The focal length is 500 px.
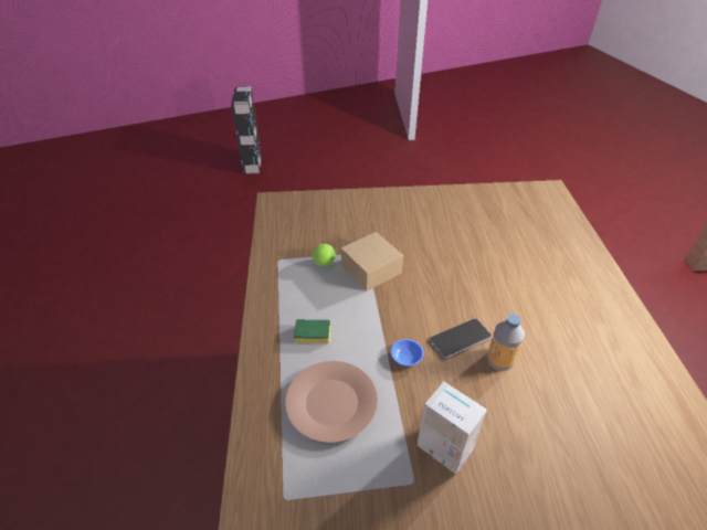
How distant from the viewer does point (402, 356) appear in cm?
120.6

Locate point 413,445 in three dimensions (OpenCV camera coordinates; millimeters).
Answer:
(126, 378, 1045)

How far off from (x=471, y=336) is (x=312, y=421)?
0.447m

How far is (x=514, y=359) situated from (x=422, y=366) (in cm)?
21.2

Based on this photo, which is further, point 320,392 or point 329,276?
point 329,276

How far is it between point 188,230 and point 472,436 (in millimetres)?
2064

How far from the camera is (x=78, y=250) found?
2.502 m

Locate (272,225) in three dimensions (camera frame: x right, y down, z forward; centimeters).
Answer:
(-25.6, -12.4, 157.4)

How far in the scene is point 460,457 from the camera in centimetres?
95.3

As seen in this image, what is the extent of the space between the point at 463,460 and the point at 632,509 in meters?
0.325

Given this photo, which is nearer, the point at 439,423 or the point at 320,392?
the point at 439,423

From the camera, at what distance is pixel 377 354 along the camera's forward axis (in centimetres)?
121.3

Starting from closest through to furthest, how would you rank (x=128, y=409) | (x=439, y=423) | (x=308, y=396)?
(x=439, y=423) → (x=308, y=396) → (x=128, y=409)

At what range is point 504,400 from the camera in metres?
1.123

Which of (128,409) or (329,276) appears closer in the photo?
(329,276)

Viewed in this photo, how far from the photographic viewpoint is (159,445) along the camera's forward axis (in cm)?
175.4

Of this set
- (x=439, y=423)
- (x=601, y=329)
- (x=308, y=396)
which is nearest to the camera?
(x=439, y=423)

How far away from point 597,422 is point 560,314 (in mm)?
310

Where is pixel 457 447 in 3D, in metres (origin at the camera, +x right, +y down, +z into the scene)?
(0.196, 0.344, 0.939)

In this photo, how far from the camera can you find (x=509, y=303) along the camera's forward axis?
1336mm

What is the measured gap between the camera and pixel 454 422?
905 mm

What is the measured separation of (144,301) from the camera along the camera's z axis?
224.7 cm

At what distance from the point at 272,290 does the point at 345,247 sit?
9.19 inches
